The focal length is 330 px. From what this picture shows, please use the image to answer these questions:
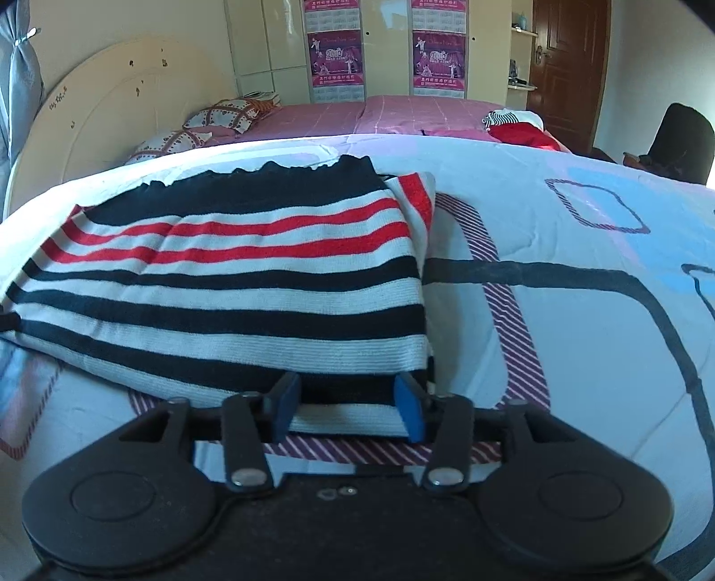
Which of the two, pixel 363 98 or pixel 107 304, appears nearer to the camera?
pixel 107 304

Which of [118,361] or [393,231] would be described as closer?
[118,361]

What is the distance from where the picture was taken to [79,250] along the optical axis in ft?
0.901

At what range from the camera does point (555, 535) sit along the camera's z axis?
1.52 inches

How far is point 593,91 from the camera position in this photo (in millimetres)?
2081

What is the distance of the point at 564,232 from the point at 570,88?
128.74 inches

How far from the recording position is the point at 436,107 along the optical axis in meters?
1.437

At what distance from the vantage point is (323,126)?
1394 mm

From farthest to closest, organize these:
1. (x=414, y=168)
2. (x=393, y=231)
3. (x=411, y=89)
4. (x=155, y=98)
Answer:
(x=411, y=89)
(x=155, y=98)
(x=414, y=168)
(x=393, y=231)

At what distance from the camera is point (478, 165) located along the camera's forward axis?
1.157ft

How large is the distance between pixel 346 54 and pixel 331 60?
117 mm

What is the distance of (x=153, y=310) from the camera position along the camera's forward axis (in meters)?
0.196

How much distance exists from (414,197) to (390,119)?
4.013 ft

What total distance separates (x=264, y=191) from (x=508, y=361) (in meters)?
0.261

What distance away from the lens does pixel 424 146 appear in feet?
1.291

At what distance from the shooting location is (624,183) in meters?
0.346

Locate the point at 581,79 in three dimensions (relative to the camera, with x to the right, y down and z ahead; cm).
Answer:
(211.0, -213.0, 203.4)

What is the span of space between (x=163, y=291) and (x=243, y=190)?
0.496ft

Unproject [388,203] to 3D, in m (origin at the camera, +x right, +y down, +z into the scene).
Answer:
(0.026, -0.082, 0.252)

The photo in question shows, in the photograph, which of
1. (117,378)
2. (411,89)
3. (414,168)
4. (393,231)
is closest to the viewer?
(117,378)

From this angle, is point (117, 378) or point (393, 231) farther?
point (393, 231)

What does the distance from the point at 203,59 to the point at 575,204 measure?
233.8cm

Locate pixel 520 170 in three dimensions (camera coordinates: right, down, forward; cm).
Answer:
(19.9, -16.6, 34.5)
